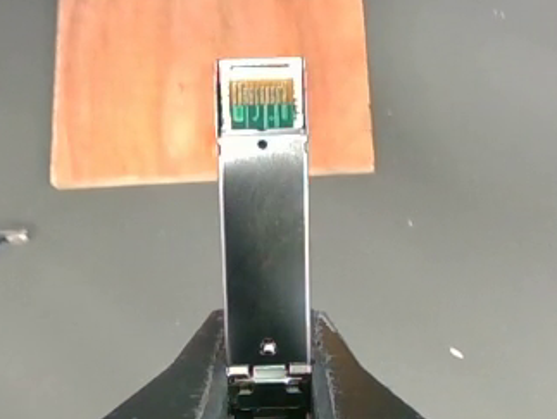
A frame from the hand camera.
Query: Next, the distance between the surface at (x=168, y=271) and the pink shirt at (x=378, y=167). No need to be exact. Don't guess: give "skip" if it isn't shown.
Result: skip
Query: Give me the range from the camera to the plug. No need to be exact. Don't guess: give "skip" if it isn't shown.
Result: 12 centimetres
